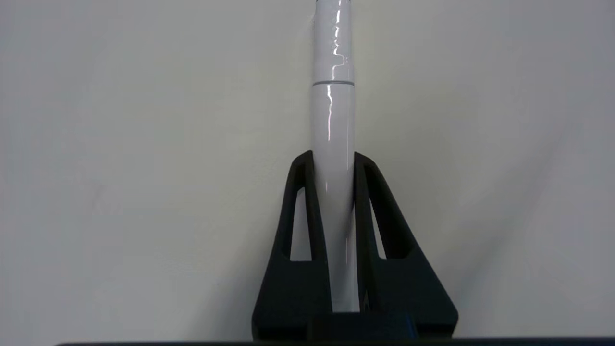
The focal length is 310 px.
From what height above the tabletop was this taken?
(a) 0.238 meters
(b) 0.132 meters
b
